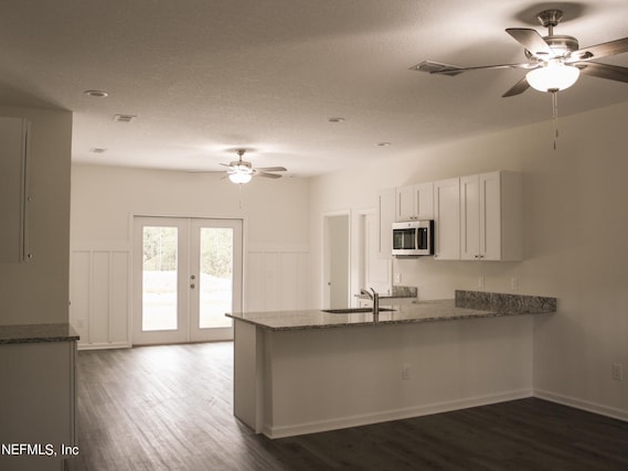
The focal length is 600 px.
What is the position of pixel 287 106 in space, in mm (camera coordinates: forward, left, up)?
(5022, 221, 1078)

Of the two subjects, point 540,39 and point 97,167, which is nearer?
point 540,39

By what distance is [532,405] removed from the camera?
5388 mm

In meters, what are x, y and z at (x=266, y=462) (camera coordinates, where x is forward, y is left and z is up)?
(3.91, 0.31, -1.48)

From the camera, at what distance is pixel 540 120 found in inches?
220

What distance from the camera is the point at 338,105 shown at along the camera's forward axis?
499 cm

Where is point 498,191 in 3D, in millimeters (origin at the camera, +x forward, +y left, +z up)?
(5656, -1729, 414)

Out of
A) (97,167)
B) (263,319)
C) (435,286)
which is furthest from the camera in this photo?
(97,167)

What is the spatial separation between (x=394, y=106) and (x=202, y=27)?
2.16m

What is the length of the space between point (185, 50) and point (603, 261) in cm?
378

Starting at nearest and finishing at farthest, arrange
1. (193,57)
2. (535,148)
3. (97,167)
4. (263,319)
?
(193,57), (263,319), (535,148), (97,167)

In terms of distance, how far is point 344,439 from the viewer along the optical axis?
4.42 meters

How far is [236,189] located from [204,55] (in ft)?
18.5

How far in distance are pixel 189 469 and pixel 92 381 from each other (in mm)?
2987

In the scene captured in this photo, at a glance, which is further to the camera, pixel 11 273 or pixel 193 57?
pixel 11 273

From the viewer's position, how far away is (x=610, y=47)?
2816 millimetres

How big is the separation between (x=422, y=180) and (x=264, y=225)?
3211 mm

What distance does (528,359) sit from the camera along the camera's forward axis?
18.8 ft

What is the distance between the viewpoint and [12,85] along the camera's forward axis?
14.2 feet

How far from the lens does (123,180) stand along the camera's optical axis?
28.1 ft

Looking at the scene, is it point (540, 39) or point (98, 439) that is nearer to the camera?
point (540, 39)

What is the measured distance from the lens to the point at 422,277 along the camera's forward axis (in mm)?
7079

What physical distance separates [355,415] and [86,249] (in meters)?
5.10
